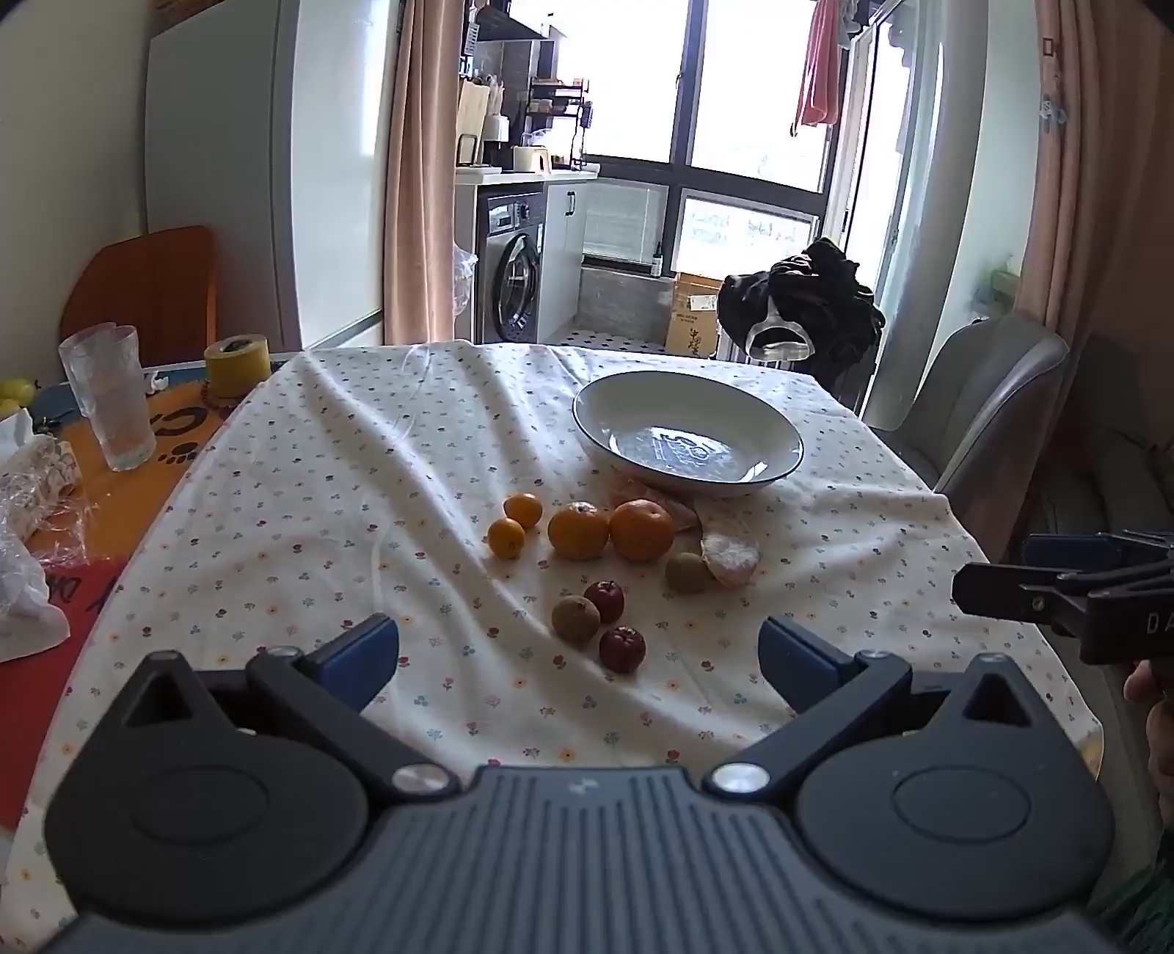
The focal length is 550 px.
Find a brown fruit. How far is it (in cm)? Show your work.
Pixel: (577, 621)
Endpoints: (556, 603), (593, 636)
Apparent size = √((593 - 556)² + (636 - 603)²) = 50 px
True size ≈ 2.8 cm
Depth = focal length · true size / apparent size = 550 · 2.8 / 50 = 30.8 cm
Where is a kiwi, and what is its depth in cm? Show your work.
Pixel: (686, 573)
Endpoints: (665, 573), (709, 573)
Apparent size = 709 - 665 = 44 px
True size ≈ 2.9 cm
Depth = focal length · true size / apparent size = 550 · 2.9 / 44 = 36.2 cm
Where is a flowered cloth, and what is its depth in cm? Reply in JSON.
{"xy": [330, 514], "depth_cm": 37.0}
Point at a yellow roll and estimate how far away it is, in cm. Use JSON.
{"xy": [235, 362], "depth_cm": 50.6}
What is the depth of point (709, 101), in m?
2.25
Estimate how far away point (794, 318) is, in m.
1.28
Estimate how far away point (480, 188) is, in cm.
154.9
